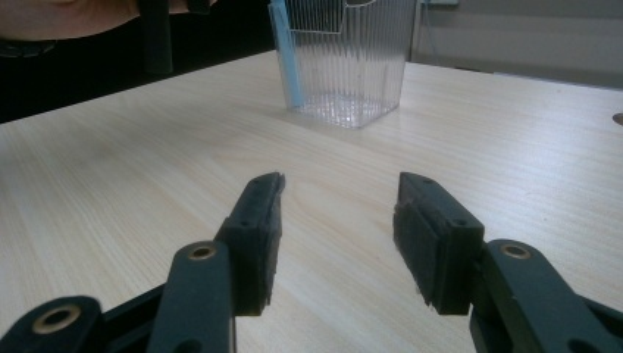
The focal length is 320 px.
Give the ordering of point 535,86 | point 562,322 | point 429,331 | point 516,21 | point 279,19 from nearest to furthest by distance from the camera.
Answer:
point 562,322, point 429,331, point 279,19, point 535,86, point 516,21

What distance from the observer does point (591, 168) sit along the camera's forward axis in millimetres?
226

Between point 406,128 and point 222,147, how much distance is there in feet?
0.57

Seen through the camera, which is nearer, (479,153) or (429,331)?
(429,331)

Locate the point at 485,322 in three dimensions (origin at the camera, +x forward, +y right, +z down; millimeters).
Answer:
(65, 36, 30)

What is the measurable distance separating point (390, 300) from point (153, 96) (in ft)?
1.39

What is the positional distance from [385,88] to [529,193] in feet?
0.52

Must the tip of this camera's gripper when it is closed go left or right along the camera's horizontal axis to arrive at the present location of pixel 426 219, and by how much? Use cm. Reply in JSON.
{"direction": "right", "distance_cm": 1.9}

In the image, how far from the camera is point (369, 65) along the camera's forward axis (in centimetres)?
27.7

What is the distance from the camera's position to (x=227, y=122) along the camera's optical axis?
0.34 meters

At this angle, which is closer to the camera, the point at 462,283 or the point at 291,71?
the point at 462,283

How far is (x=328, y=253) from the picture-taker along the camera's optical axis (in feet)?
0.58

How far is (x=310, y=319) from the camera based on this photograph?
0.15 m

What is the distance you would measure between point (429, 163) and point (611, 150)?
0.14 m

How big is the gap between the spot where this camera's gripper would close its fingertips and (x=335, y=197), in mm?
108

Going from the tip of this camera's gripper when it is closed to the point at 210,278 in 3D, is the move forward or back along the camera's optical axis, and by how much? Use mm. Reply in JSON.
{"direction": "back", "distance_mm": 53}

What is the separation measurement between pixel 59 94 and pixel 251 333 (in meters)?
0.53

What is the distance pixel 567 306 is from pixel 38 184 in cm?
34.5

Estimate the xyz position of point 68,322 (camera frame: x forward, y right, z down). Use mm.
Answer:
(51, -39, 24)

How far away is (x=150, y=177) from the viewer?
0.857ft

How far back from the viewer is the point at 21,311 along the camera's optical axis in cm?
16.3

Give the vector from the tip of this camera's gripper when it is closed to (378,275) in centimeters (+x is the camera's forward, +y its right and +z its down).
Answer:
(5.1, 2.6, 4.4)

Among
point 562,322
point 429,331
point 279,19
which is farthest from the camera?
point 279,19

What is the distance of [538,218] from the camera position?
0.19m

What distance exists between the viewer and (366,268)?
168 millimetres

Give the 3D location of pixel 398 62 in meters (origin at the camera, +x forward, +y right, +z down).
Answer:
(0.311, 0.086, -0.111)

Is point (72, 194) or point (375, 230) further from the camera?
point (72, 194)
